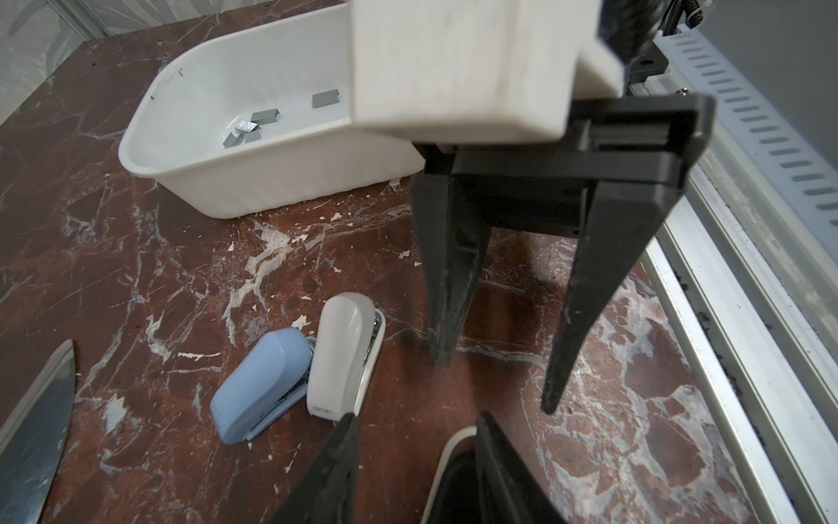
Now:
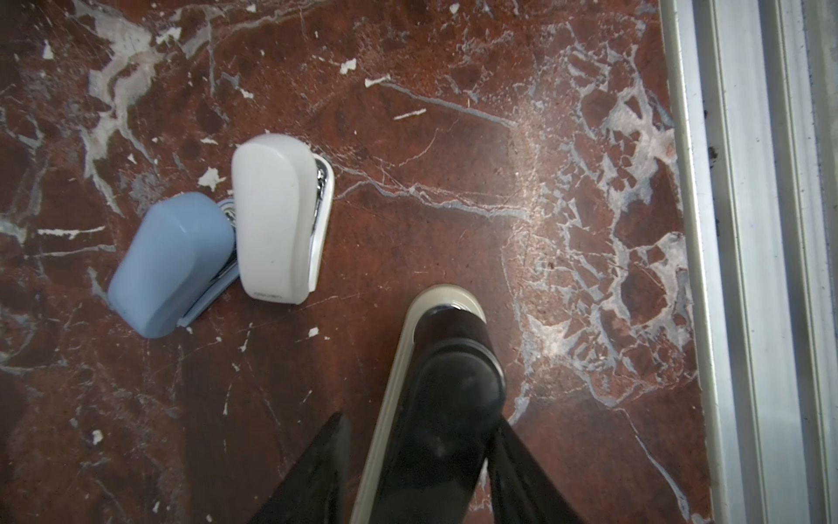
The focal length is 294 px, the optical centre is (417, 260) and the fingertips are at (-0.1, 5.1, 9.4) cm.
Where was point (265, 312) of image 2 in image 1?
[313, 435]
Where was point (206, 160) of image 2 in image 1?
[301, 310]
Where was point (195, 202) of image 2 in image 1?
[292, 333]
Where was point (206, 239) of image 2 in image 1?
[292, 360]
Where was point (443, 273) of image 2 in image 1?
[468, 410]
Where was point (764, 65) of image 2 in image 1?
[720, 252]
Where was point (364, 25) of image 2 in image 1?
[417, 232]
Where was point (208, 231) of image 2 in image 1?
[295, 354]
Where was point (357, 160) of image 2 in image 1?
[404, 313]
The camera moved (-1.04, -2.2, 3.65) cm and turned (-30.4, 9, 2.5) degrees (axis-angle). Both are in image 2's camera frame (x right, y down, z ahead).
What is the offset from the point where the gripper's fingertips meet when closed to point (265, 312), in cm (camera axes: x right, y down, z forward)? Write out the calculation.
Match in image 1: (313, 435)
Lens distortion: small, but non-square pixels can throw off triangulation
Depth ≈ 14.0 cm
Right of the camera ≈ -7.2 cm
Down from the camera ≈ 2.3 cm
Offset = (right, down, depth) - fingertips = (-7.2, 2.3, 14.0) - (-0.1, 5.1, 9.4) = (-7.1, -2.8, 4.6) cm
Between the fingers? no
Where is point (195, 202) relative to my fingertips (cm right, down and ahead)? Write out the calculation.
Match in image 1: (292, 333)
Lens distortion: small
With the camera's turn undone = (292, 333) rotated by (30.4, -9, -2.5) degrees = (231, 179)
Disparity in x = 231 - 195 = 36 px
Pixels from centre = 231 - 417 = -186 px
Depth = (focal length · move right - pixels from centre · move ahead) / disparity = (294 · (-1.04) - (-186) · 3.65) / 36 = (-305.76 - (-678.9)) / 36 = 373.14 / 36 = 10.4 cm
Right of the camera ≈ -7.9 cm
Down from the camera ≈ -1.9 cm
Offset = (right, down, depth) - fingertips = (-7.9, -1.9, 10.4) - (-0.1, 5.1, 9.4) = (-7.8, -7.0, 1.0) cm
Between the fingers? no
